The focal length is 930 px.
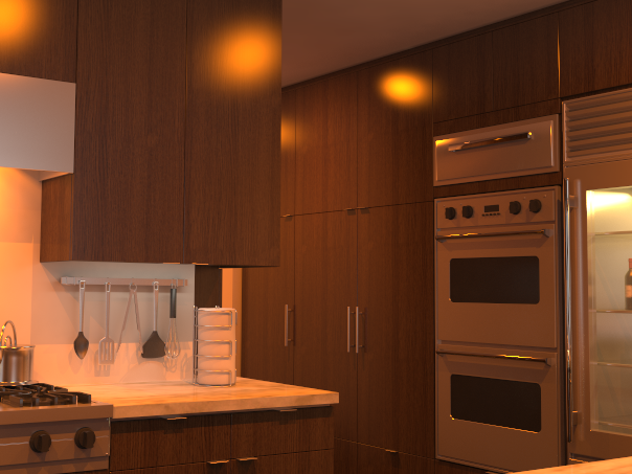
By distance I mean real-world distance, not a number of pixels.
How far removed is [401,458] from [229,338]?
1.81 metres

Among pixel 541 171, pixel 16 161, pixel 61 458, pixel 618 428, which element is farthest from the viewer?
pixel 541 171

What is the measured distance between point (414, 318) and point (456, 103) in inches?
44.3

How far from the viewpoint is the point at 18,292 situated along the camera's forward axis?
131 inches

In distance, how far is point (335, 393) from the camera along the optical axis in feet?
11.0

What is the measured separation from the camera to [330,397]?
335 cm

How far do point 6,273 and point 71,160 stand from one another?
51cm

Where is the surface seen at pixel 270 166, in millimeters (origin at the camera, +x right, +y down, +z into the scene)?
(-181, -279, 3682)

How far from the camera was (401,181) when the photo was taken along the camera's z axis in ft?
16.5

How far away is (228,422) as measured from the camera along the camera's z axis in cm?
311

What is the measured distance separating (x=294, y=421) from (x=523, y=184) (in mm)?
1743

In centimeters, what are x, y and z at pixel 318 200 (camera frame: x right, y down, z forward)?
(1, -22, 558)

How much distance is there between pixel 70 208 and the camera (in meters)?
3.18

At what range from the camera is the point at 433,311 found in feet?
15.7

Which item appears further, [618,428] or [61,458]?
[618,428]

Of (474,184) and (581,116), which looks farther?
(474,184)

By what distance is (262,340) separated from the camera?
599 centimetres

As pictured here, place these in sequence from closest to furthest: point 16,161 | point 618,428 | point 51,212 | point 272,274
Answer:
point 16,161 → point 51,212 → point 618,428 → point 272,274

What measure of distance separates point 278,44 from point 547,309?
1678 mm

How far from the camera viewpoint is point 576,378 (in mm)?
4085

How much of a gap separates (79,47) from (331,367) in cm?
280

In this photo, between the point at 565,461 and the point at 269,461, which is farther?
the point at 565,461

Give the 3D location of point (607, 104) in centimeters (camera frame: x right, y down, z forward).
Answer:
(123, -56, 406)
